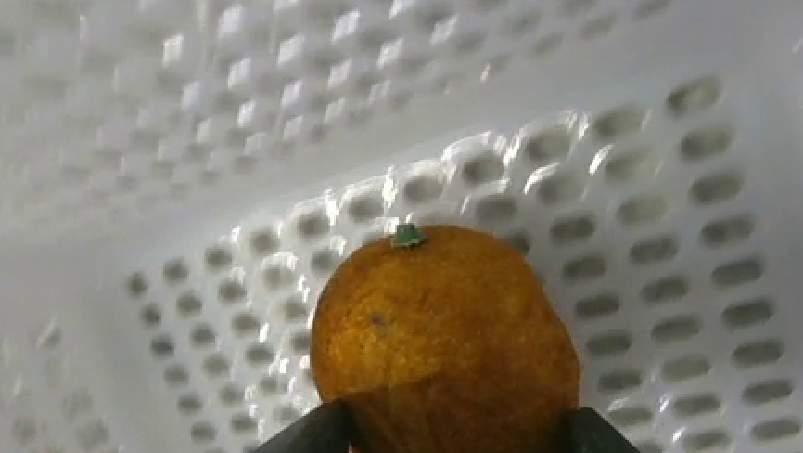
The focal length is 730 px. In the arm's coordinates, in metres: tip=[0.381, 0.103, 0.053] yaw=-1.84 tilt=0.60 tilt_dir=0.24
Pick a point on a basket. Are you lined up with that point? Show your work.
Basket: pixel (764, 169)
Spot straight below the gripper: (453, 422)
Gap right in the picture ≈ 0.055 m
Gap up in the picture ≈ 0.048 m
Picture right, in the arm's axes = (cos(yaw), sin(yaw)) = (cos(-1.84), sin(-1.84)) = (-0.266, -0.964)
Picture up, in the arm's axes = (-sin(yaw), cos(yaw)) = (0.964, -0.266)
Move = gap right × picture right + gap up × picture up = 0.055 × (-0.266, -0.964) + 0.048 × (0.964, -0.266) = (0.032, -0.066) m
New position = tip + move = (0.381, 0.103) + (0.032, -0.066) = (0.413, 0.037) m
Length of the move = √(0.032² + (-0.066)²) = 0.073 m
Lined up (within 0.02 m)? 0.073 ≥ 0.02, so no
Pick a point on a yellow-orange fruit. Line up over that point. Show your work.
Yellow-orange fruit: pixel (440, 336)
Spot straight below the gripper: (453, 422)
Gap right in the picture ≈ 0.003 m
Gap up in the picture ≈ 0.023 m
Picture right, in the arm's axes = (cos(yaw), sin(yaw)) = (cos(-1.84), sin(-1.84)) = (-0.266, -0.964)
Picture up, in the arm's axes = (-sin(yaw), cos(yaw)) = (0.964, -0.266)
Move = gap right × picture right + gap up × picture up = 0.003 × (-0.266, -0.964) + 0.023 × (0.964, -0.266) = (0.021, -0.009) m
New position = tip + move = (0.381, 0.103) + (0.021, -0.009) = (0.402, 0.094) m
Length of the move = √(0.021² + (-0.009)²) = 0.023 m
Lined up already (within 0.02 m)? 0.023 ≥ 0.02, so no
